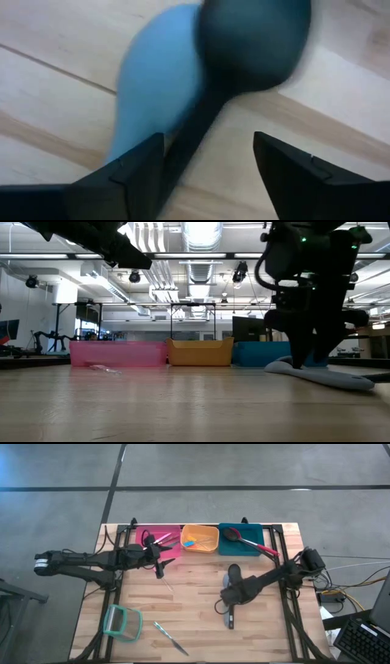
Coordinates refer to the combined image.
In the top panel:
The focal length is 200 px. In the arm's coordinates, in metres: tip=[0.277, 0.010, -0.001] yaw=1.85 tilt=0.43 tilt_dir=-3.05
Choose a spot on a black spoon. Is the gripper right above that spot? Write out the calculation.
Black spoon: at (244, 55)
Spot straight below the gripper: (208, 140)
Gap right in the image: about 0.014 m
Gap up in the image: about 0.046 m
Image right, in the arm's axes = (cos(yaw), sin(yaw)) = (cos(1.85), sin(1.85)) = (-0.276, 0.961)
Image up, in the arm's axes = (-sin(yaw), cos(yaw)) = (-0.961, -0.276)
Move = gap right * image right + gap up * image up = 0.014 * (-0.276, 0.961) + 0.046 * (-0.961, -0.276) = (-0.048, 0.001) m
Target = tip + move = (0.277, 0.010) + (-0.048, 0.001) = (0.229, 0.011) m
Length of the move = sqrt((-0.048)^2 + 0.001^2) = 0.048 m
Lined up (within 0.02 m)? 0.048 >= 0.02, so no
